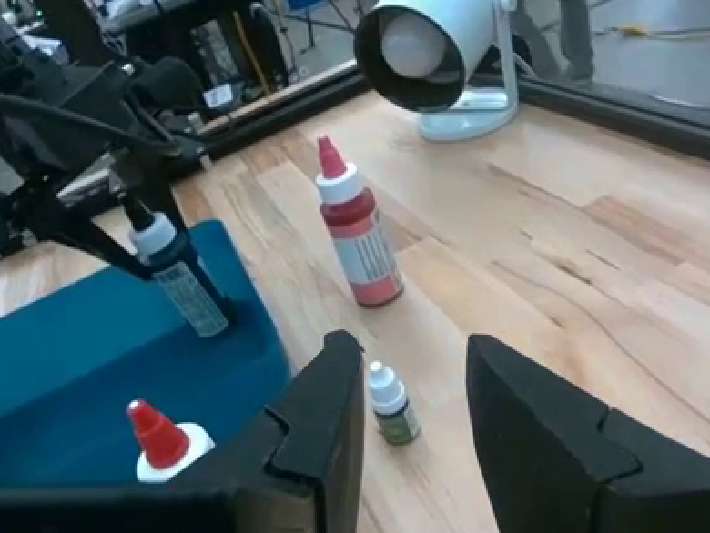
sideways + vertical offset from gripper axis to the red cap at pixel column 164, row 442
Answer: 7.7 centimetres left, 7.5 centimetres down
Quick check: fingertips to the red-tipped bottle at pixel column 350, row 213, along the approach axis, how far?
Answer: 25.1 centimetres
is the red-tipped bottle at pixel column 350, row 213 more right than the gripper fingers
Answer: nope
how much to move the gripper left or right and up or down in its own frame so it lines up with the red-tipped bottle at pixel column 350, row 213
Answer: 1.7 centimetres left, 4.8 centimetres down
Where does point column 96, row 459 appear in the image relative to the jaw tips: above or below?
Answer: below
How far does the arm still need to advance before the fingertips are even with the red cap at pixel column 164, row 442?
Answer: 6.9 centimetres
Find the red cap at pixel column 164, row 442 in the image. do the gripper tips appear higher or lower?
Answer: higher
